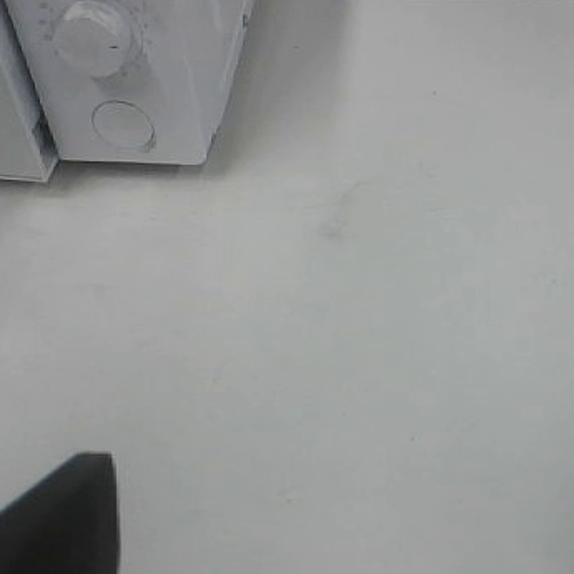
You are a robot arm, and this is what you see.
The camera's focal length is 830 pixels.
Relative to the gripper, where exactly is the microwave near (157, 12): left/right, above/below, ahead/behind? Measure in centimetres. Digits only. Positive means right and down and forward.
(-9.8, -5.4, 37.1)
